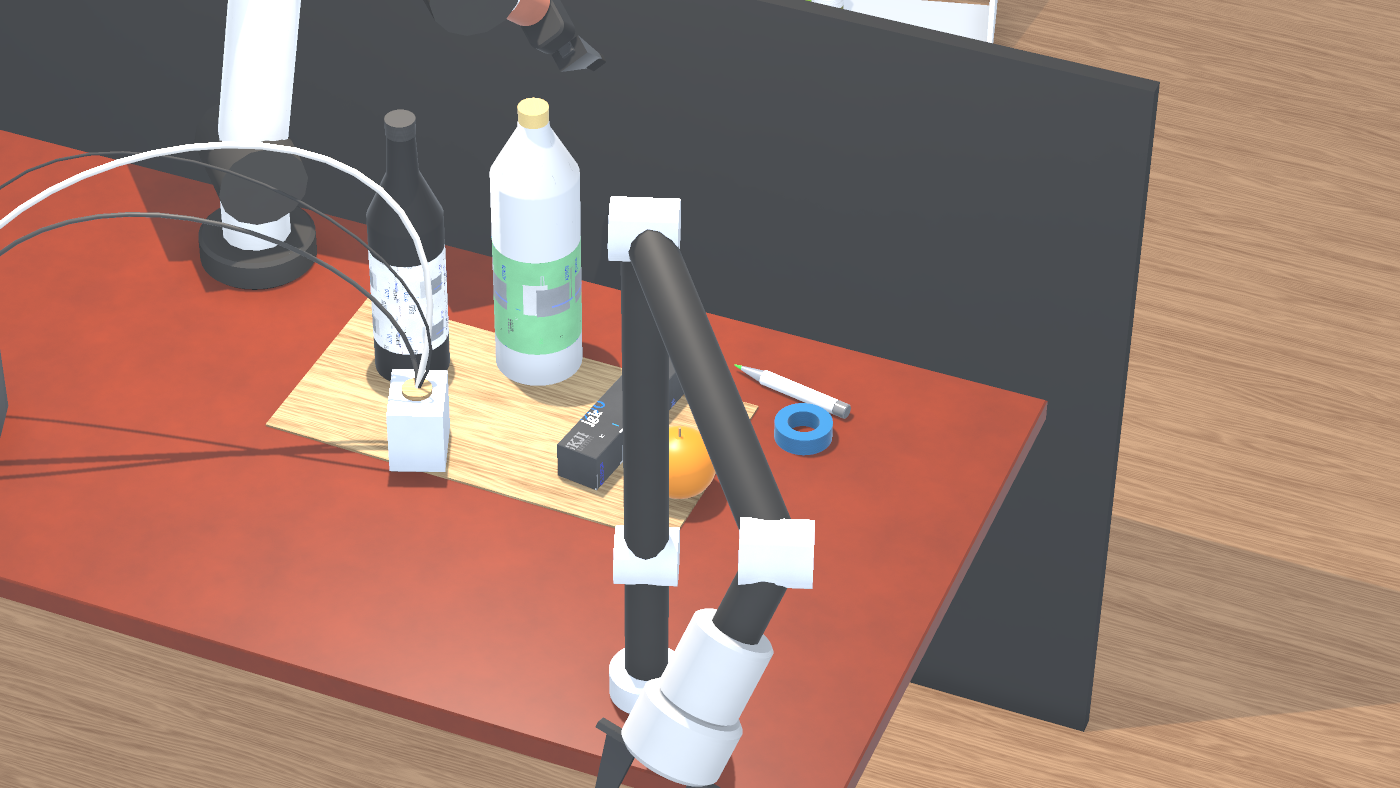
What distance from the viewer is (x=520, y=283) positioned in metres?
3.528

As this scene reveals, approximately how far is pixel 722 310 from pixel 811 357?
0.442 m

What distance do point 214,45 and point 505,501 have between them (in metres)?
0.911

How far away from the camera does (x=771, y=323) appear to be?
160.01 inches

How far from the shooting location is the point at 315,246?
375.8 cm

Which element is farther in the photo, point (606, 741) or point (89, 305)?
point (89, 305)

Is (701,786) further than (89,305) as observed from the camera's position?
No

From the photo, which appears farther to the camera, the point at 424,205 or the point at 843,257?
the point at 843,257

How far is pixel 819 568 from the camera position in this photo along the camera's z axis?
3.406 meters

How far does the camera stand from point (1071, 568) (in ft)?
13.494

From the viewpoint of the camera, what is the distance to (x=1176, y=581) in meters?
4.468

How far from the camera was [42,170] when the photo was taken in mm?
3887

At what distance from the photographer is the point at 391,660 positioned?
330.3 centimetres

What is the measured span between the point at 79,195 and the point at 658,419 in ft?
3.505

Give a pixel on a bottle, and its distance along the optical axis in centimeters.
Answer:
(536,252), 350.1 centimeters

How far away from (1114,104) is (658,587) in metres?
0.851

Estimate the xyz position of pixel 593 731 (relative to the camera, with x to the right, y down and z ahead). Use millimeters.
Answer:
(-96, 305, 3235)

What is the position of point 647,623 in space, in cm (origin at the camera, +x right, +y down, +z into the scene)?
(-4.7, 20.4, 319.0)
